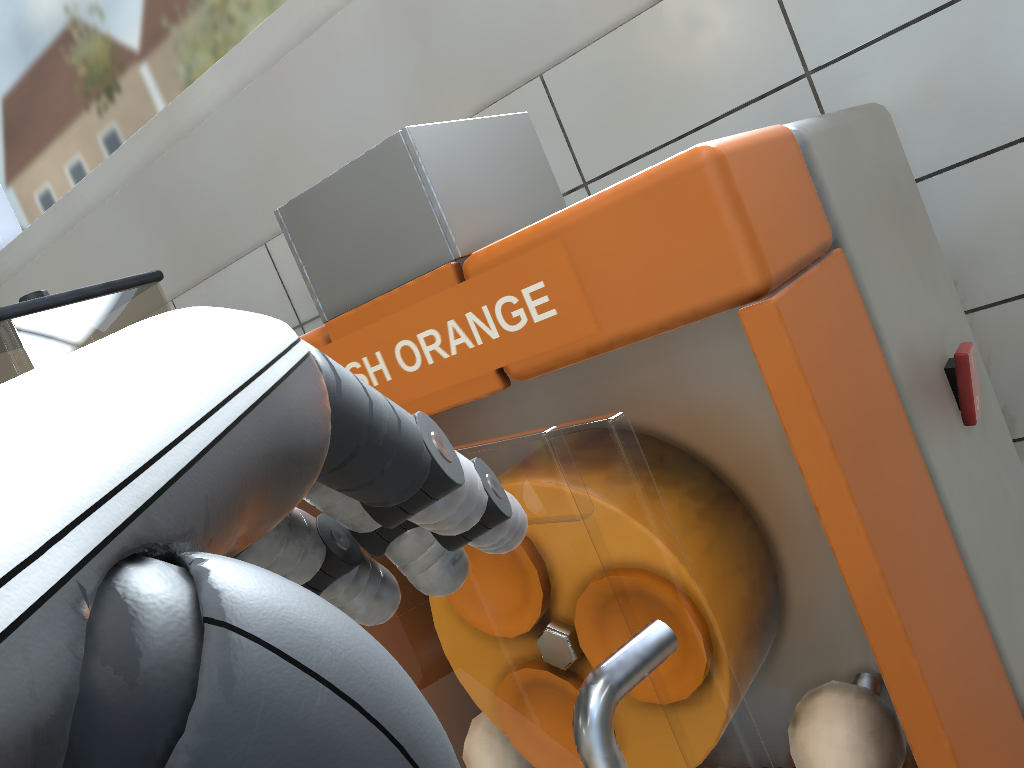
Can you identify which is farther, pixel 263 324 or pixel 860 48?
pixel 860 48

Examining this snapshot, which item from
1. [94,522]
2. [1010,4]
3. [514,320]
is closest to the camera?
[94,522]

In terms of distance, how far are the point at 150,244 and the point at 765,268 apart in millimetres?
977

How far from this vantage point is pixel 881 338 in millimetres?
402

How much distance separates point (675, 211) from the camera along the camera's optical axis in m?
0.32

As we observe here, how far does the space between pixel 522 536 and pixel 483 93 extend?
1.978 ft

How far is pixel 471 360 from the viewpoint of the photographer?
393mm

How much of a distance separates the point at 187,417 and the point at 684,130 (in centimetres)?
64.4

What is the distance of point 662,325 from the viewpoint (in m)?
0.34

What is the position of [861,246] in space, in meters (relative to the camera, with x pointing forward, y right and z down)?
(0.413, 0.161, -0.063)

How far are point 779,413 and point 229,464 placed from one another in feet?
0.79

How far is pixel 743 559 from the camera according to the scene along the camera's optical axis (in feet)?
1.41

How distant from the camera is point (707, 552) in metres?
0.41

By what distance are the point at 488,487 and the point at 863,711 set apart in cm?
24.6

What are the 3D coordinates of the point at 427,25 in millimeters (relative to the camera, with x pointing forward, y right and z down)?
(807, -76, -323)

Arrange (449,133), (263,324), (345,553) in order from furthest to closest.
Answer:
(449,133) > (345,553) > (263,324)

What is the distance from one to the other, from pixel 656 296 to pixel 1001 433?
0.32 m

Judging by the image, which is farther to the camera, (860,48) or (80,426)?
(860,48)

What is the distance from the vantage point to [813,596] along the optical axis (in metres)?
0.45

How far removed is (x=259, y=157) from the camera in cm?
97.1

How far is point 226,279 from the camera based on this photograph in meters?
1.05

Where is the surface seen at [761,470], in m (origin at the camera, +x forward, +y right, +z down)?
(0.445, 0.124, 0.043)
